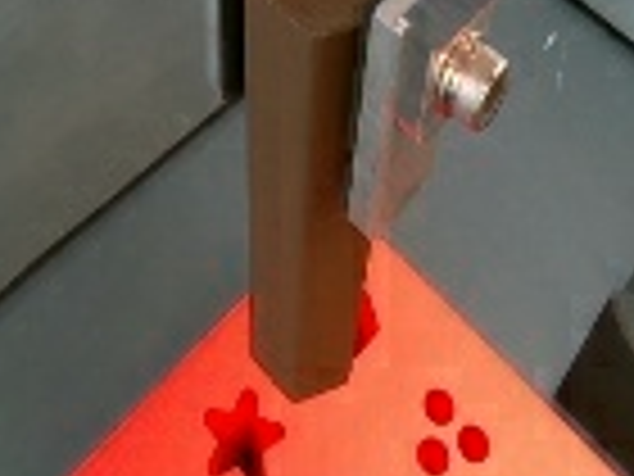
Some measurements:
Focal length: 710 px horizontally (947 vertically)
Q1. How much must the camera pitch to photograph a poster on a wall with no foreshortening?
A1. 52°

